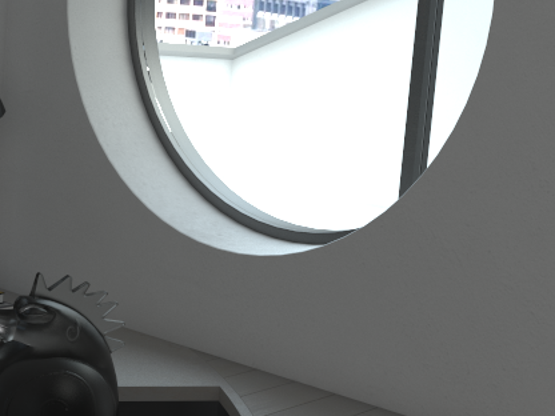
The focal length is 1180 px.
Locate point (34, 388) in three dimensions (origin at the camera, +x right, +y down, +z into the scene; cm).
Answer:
(-47, 35, 229)

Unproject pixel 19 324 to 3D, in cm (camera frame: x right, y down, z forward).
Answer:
(-51, 23, 234)

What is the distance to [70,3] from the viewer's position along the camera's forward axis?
11.9 feet

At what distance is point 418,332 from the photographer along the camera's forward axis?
292 cm

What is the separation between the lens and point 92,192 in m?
3.60

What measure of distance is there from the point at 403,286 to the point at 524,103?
55 centimetres

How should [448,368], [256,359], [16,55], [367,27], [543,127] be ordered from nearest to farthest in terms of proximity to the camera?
1. [543,127]
2. [448,368]
3. [256,359]
4. [16,55]
5. [367,27]

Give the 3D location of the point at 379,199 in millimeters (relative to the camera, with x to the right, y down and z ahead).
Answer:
(1992, -175, 23226)

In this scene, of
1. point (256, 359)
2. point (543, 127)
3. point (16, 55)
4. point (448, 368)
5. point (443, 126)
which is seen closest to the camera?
point (543, 127)

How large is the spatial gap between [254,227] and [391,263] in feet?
2.30

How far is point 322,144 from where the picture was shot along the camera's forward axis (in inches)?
922

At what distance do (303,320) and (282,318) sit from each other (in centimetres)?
7

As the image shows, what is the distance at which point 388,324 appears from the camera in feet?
9.75

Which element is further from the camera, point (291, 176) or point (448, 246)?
point (291, 176)

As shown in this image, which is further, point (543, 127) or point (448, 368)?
point (448, 368)

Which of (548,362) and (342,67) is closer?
(548,362)

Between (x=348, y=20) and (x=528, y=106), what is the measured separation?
2077cm

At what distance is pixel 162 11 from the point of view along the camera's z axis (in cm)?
3288

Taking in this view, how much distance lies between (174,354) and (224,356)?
0.14 m

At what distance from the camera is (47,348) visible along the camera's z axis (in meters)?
2.34

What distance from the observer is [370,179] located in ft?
76.3

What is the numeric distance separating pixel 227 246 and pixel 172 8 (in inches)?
1191

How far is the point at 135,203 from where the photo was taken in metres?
3.49
